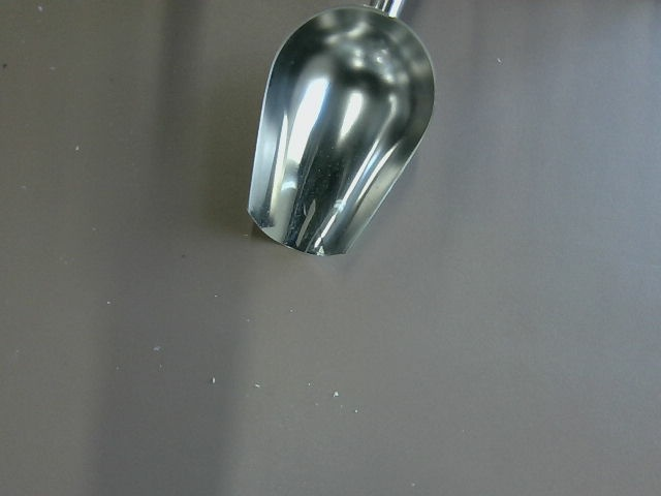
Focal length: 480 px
Say the depth of the point at (x=9, y=37).
1. 7.1 cm
2. 30.4 cm
3. 62.9 cm
4. 14.7 cm
2
The point at (x=597, y=213) — depth?
1. 32.1 cm
2. 47.3 cm
3. 69.6 cm
1
How much distance separates the camera from the point at (x=637, y=171)?
1. 17.0 cm
2. 32.1 cm
2
Find the distance between the point at (x=440, y=451) and the point at (x=323, y=430).
1. 8.0 cm
2. 17.0 cm
3. 36.2 cm
4. 3.8 cm
1
How far apart, point to point, are the point at (x=445, y=334) and the point at (x=365, y=448)?
1. 6.1 cm
2. 9.4 cm
2
Can you measure the point at (x=637, y=171) to the point at (x=9, y=37)?
1. 59.6 cm
2. 84.3 cm
3. 42.1 cm
3
How far away does the point at (x=440, y=451) sit from the point where this was shot?
1. 52.5 cm
2. 32.1 cm
2
quick q: the point at (x=323, y=430) under 20 cm from the cam?
1. Yes
2. No
2
